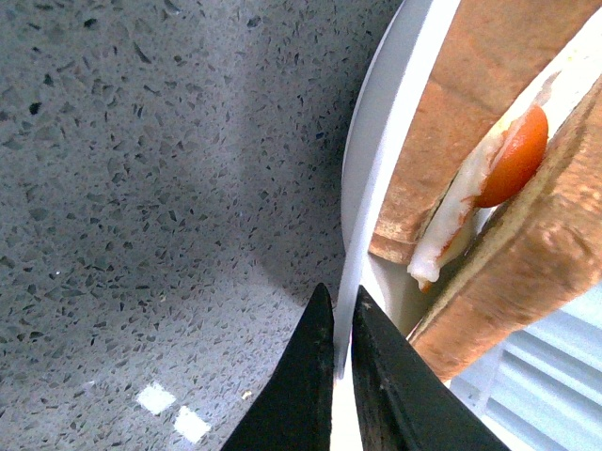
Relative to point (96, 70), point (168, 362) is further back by 4.6 centimeters.
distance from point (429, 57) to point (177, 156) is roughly 5.8 centimeters
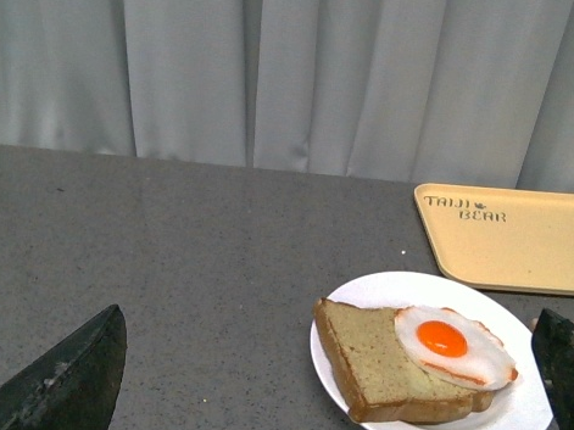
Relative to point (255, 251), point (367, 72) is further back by 10.5 centimeters.
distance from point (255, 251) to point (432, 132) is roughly 32.6 centimeters
